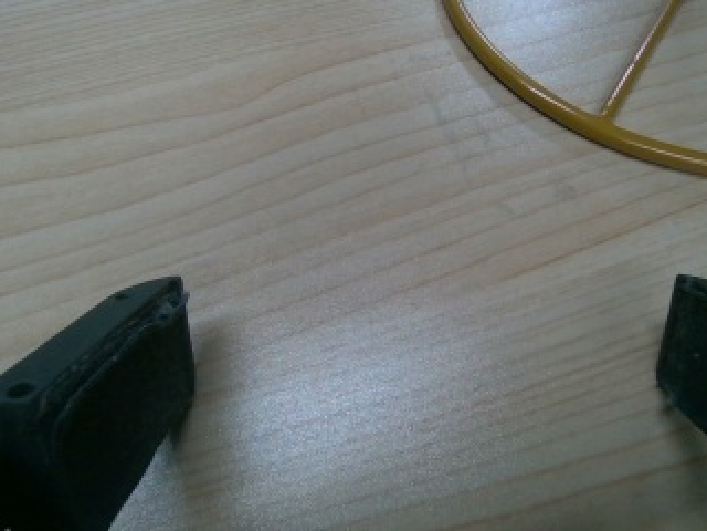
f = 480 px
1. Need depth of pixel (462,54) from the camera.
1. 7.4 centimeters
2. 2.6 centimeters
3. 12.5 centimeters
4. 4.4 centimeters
3
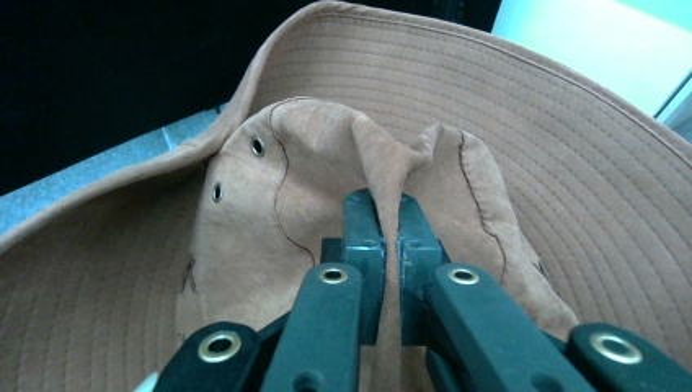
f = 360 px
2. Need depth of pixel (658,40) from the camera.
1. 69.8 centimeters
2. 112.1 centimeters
2
